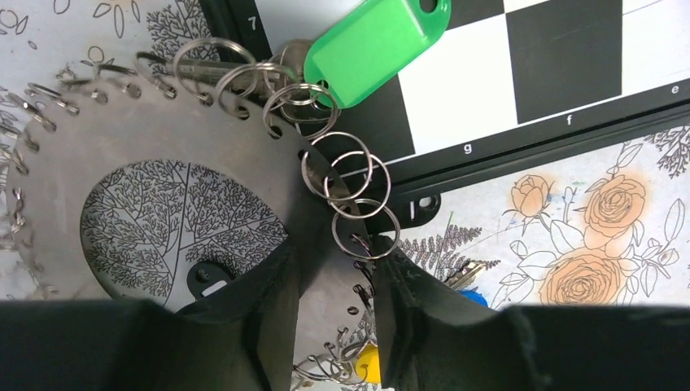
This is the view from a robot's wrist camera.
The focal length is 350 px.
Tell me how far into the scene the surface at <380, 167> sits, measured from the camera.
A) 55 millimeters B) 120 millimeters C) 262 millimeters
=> B)
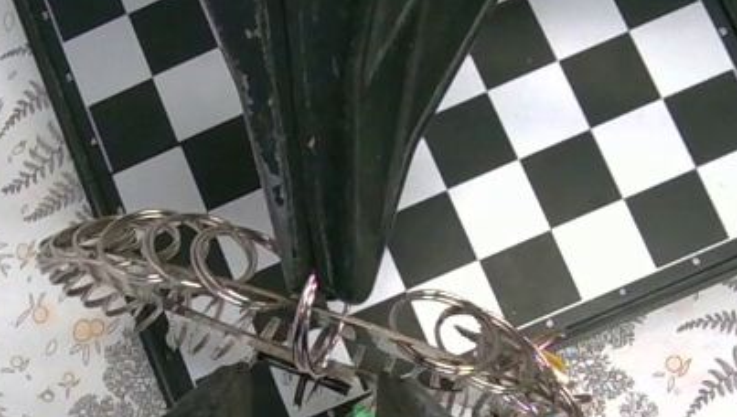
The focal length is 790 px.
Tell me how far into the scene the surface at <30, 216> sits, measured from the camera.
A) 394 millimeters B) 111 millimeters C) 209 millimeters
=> A)
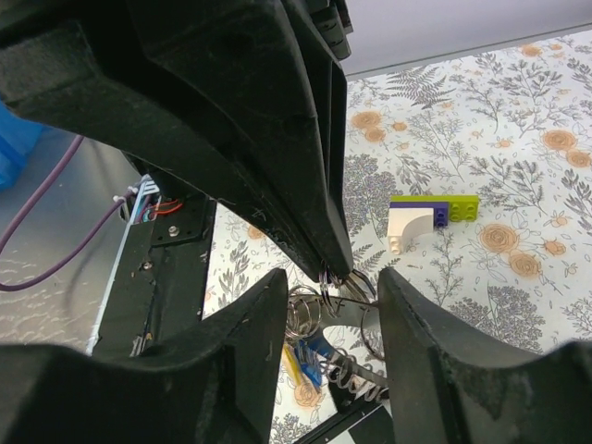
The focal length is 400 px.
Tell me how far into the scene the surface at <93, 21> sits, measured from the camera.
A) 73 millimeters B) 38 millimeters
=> A)
